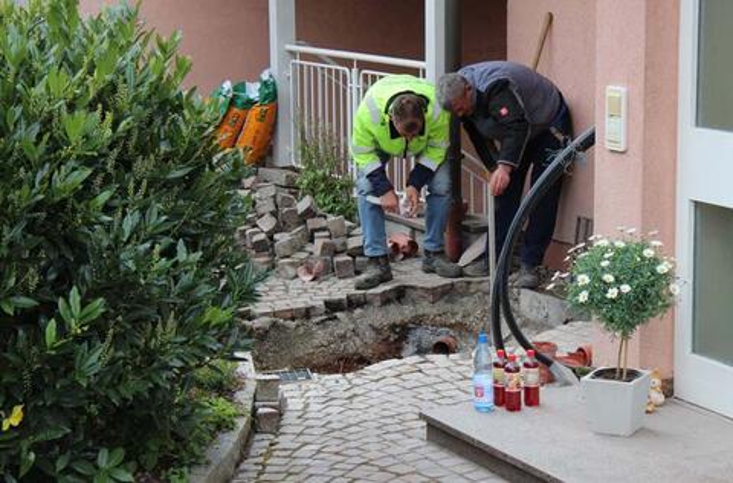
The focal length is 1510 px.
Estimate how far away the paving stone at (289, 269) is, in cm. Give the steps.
Edge pixels: (275, 265), (300, 265)
True size ≈ 18.1 cm
Apparent size = 300 − 275 = 25 px
Distance from the camera = focal length × true size / apparent size = 1510 × 18.1 / 25 = 1093.2 cm
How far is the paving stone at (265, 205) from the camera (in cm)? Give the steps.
Edge pixels: (254, 206), (276, 206)
True size ≈ 17.9 cm
Apparent size = 276 − 254 = 22 px
Distance from the camera = focal length × true size / apparent size = 1510 × 17.9 / 22 = 1228.6 cm
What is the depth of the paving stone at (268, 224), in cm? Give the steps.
Edge pixels: (259, 217), (275, 232)
True size ≈ 16.9 cm
Apparent size = √((275 − 259)² + (232 − 217)²) = 22 px
Distance from the camera = focal length × true size / apparent size = 1510 × 16.9 / 22 = 1160.0 cm
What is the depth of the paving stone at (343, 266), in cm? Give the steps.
Edge pixels: (343, 255), (343, 278)
True size ≈ 16.7 cm
Apparent size = 278 − 255 = 23 px
Distance from the camera = focal length × true size / apparent size = 1510 × 16.7 / 23 = 1096.4 cm
